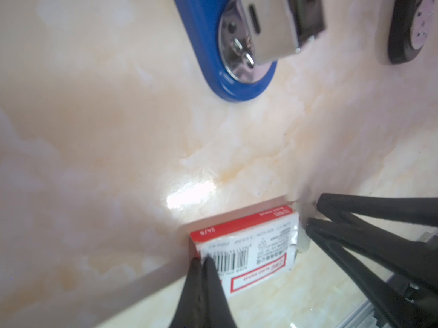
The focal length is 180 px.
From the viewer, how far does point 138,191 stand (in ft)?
0.243

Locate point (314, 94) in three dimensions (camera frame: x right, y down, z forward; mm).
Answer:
(56, -38, 115)

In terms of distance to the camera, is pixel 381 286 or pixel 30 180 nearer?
pixel 30 180

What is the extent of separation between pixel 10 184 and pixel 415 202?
7.23 inches

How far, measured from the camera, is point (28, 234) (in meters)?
0.058

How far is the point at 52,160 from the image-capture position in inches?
2.23

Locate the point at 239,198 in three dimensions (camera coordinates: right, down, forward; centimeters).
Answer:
(1.1, 1.8, 10.5)

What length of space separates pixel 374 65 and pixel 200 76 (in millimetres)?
136

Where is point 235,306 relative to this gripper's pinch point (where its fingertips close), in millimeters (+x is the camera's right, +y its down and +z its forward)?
(21, 41, 34)

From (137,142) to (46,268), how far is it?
5.6 cm

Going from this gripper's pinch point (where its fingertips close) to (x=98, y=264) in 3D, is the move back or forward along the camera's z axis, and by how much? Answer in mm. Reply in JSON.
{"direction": "back", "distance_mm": 21}

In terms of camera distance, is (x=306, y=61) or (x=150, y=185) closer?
(x=150, y=185)

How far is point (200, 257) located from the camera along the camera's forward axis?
88 millimetres

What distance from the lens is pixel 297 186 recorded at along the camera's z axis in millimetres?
129

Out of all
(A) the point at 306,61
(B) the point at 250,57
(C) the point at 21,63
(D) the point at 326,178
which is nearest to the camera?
(C) the point at 21,63

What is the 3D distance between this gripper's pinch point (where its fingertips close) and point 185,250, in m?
0.012

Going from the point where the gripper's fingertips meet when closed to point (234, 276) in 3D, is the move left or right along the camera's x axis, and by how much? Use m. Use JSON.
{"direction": "right", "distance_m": 0.018}

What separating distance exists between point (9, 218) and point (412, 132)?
304 mm

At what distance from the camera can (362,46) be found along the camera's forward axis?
0.419 ft

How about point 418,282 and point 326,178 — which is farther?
point 326,178

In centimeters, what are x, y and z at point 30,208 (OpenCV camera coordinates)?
(-6.4, 1.4, 5.6)

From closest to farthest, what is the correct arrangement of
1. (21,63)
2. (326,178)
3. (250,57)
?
(21,63) → (250,57) → (326,178)

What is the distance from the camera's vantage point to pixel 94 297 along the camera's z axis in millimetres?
75

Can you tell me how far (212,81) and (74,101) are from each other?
5.0 centimetres

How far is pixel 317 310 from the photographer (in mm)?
199

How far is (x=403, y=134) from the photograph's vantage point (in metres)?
0.194

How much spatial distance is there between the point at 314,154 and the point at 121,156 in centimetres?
11.9
